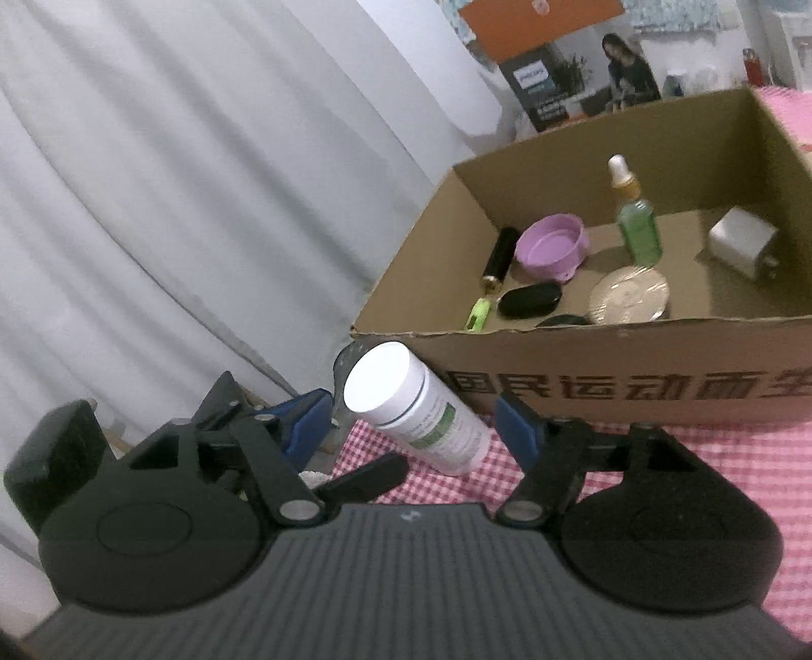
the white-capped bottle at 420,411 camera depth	8.9 inches
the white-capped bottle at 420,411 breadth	1.9 inches
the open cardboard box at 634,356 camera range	6.1 inches
